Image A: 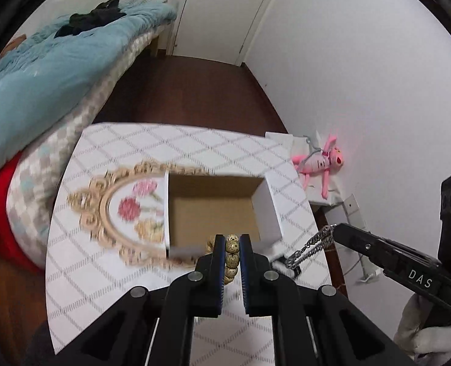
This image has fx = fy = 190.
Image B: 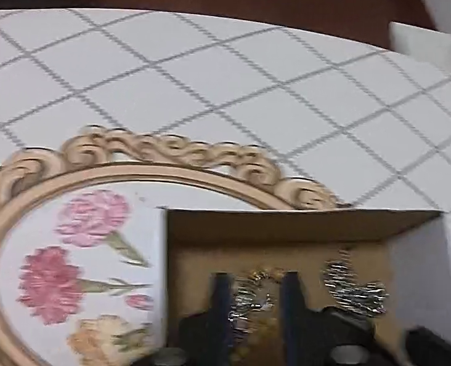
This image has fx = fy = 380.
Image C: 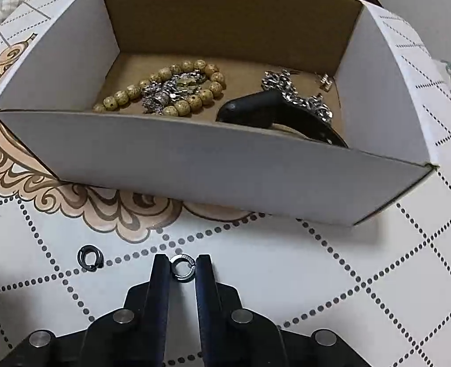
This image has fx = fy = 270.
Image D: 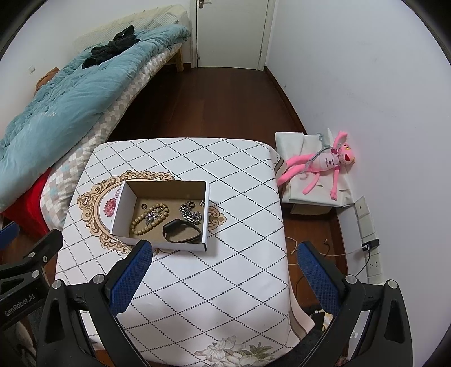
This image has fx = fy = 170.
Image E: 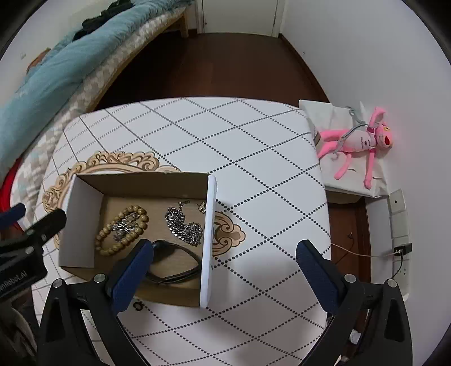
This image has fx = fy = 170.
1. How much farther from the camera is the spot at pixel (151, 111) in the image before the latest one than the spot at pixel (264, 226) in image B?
104.9 centimeters
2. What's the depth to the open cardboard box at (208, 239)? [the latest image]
about 13.7 centimeters
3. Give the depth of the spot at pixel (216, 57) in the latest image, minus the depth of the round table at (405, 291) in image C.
96.4 centimeters
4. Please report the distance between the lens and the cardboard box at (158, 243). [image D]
about 27.8 centimeters
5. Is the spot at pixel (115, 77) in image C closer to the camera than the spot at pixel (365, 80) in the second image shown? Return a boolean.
true
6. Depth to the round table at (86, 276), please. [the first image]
about 20.7 centimeters
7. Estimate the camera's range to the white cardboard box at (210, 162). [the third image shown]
about 10.0 centimeters
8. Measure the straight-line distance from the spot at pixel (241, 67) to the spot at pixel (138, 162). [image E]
about 120.3 centimeters
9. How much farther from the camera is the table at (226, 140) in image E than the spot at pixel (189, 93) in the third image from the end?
8.7 centimeters
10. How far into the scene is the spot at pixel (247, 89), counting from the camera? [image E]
about 93.7 centimeters
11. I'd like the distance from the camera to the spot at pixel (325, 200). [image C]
about 11.7 centimeters
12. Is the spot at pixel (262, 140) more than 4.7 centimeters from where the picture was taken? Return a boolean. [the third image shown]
true
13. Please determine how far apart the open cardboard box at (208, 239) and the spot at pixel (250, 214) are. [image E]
about 9.3 centimeters
